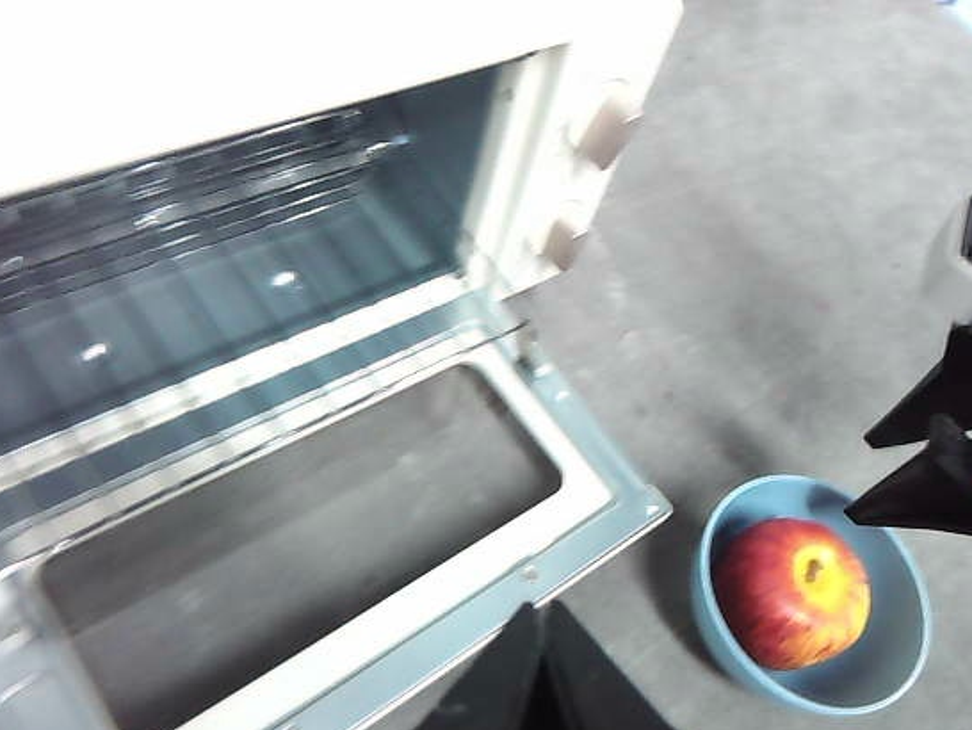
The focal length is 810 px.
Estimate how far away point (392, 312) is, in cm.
41.9
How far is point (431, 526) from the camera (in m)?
0.424
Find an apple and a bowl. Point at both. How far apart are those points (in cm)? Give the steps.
Apple: pixel (789, 583), depth ≈ 38.8 cm
Bowl: pixel (860, 681), depth ≈ 39.8 cm
Gap across the image ≈ 6.3 cm
Depth gap = 39.8 - 38.8 = 1.0 cm
Distance = sqrt(gap across the image^2 + depth gap^2) = sqrt(6.3^2 + 1.0^2) = 6.4 cm
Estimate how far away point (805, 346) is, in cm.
56.1
